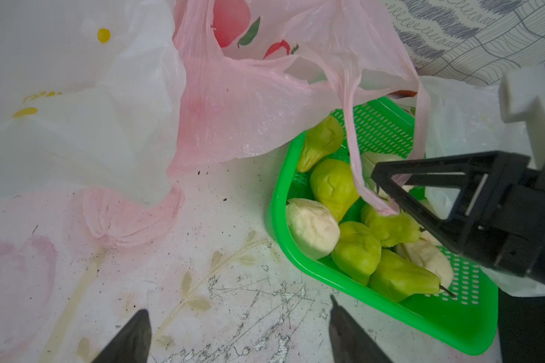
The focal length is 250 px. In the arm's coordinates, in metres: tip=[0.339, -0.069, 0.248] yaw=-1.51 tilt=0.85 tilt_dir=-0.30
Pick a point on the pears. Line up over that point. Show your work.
Pears: at (334, 188)
Going straight down, the gripper lands at: (167, 284)
Offset right in the image ≈ 0.201 m
Offset up in the image ≈ 0.114 m
Image right, in the arm's axes = (cos(yaw), sin(yaw)) = (cos(-1.51), sin(-1.51)) = (0.061, -0.998)
Image up, in the arm's axes = (-sin(yaw), cos(yaw)) = (0.998, 0.061)
Move = offset right * image right + offset up * image up = 0.201 * (0.061, -0.998) + 0.114 * (0.998, 0.061) = (0.126, -0.194) m
New position = tip + move = (0.339, -0.069) + (0.126, -0.194) = (0.465, -0.263) m
Length of the move = sqrt(0.126^2 + (-0.194)^2) = 0.231 m
Lined up before moving (within 0.02 m)? 0.231 >= 0.02, so no
